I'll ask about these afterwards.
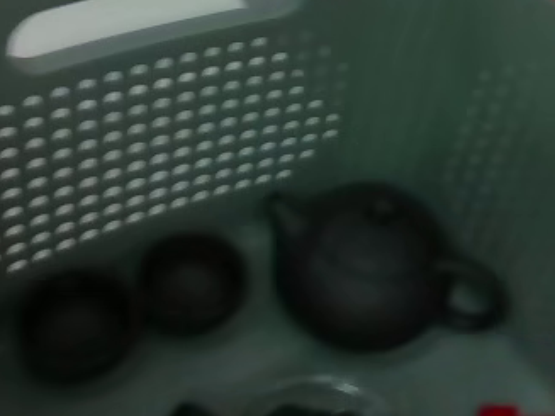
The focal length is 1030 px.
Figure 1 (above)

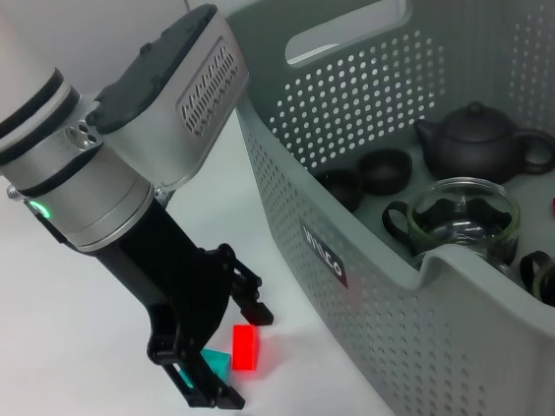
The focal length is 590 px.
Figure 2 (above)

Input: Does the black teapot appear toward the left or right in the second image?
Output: right
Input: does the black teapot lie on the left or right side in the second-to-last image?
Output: right
